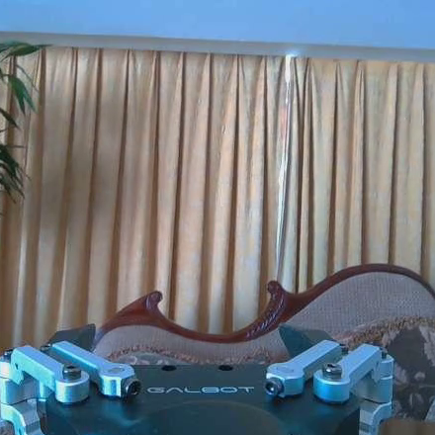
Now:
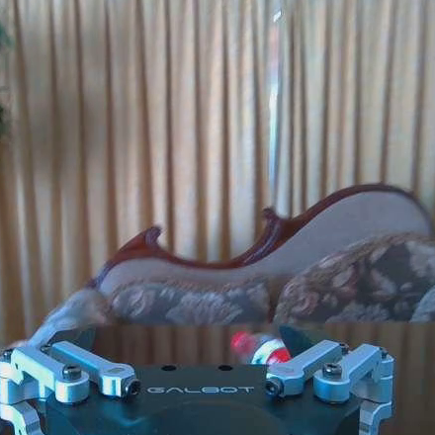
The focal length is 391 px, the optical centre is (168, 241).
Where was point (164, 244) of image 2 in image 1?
[164, 312]
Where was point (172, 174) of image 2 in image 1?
[177, 241]
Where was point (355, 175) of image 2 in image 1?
[362, 255]
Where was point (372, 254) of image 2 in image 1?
[382, 338]
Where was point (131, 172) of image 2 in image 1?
[137, 236]
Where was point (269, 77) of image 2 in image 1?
[278, 154]
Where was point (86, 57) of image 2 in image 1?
[103, 124]
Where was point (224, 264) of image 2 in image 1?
[226, 337]
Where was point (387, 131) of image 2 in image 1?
[394, 214]
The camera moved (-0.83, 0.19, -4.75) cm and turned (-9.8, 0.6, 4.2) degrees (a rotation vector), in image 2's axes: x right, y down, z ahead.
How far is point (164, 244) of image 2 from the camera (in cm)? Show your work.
Same point in image 1: (164, 312)
Lens distortion: small
Without the rotation = (164, 312) rotated by (9.8, -0.6, -4.2) degrees = (163, 245)
Shift in x = 163 − 164 = -1 px, too small to triangulate
Depth ≈ 244.2 cm
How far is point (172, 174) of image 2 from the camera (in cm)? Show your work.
Same point in image 1: (177, 241)
Lens distortion: small
Without the rotation = (177, 241) rotated by (9.8, -0.6, -4.2) degrees = (170, 173)
Shift in x = 170 − 172 = -2 px, too small to triangulate
Depth ≈ 239.3 cm
